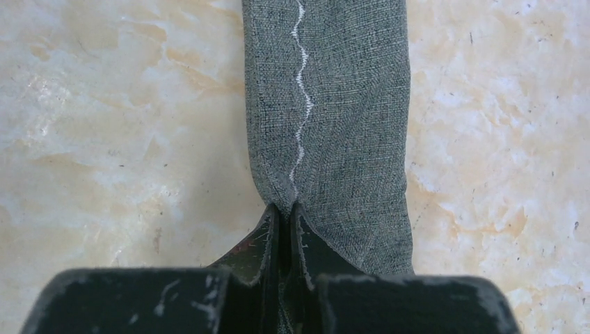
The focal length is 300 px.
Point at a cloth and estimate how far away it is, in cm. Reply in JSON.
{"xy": [328, 64], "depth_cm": 13.6}
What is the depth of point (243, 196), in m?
0.15
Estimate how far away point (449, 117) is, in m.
0.18
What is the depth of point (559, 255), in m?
0.21
